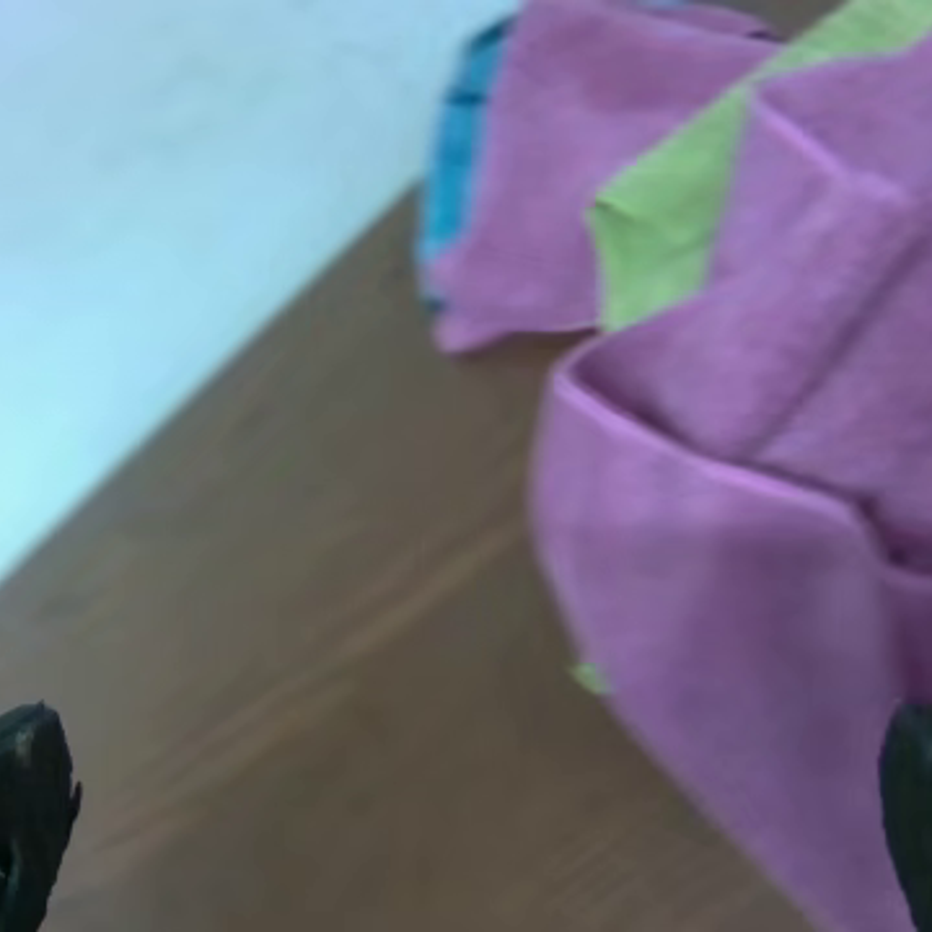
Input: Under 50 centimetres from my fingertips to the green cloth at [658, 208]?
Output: yes
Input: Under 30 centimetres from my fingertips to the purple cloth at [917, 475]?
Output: yes
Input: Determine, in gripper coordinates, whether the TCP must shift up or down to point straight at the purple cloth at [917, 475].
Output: down
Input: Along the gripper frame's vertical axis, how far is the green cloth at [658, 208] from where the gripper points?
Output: 2.7 centimetres up
